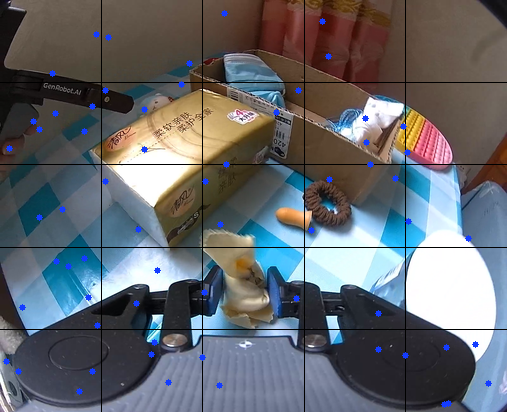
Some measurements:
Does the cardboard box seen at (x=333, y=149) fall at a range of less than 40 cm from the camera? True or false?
True
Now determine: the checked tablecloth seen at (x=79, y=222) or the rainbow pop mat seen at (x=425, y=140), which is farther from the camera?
The rainbow pop mat
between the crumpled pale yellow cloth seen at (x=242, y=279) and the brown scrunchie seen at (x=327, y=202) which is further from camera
The brown scrunchie
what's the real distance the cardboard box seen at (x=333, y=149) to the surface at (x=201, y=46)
42.0 cm
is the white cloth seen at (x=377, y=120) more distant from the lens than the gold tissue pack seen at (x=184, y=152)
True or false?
True
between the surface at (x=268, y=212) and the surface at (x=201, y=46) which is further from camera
The surface at (x=201, y=46)
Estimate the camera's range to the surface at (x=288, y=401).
3.7 cm
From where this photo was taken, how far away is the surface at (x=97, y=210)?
19.5 cm
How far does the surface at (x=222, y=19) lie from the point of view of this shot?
39.1 cm
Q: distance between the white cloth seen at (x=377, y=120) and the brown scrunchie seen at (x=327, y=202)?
11.6 cm
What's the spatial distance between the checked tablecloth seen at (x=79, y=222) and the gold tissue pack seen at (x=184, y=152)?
13.1 cm
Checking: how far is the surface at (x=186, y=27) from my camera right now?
34.2 cm
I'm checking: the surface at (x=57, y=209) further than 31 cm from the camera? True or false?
False
